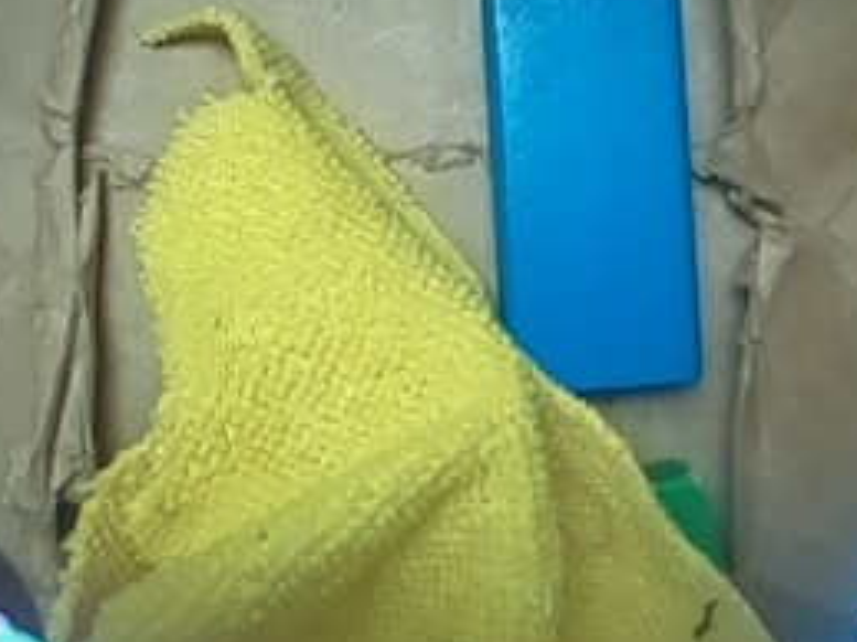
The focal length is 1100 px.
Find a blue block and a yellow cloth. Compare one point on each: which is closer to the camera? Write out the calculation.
Blue block: pixel (587, 54), depth: about 16.1 cm
Yellow cloth: pixel (382, 594), depth: about 13.8 cm
Compare the depths: 13.8 < 16.1
Answer: yellow cloth
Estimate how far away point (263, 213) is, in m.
0.145
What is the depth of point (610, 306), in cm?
16.1
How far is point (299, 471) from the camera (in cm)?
13.6
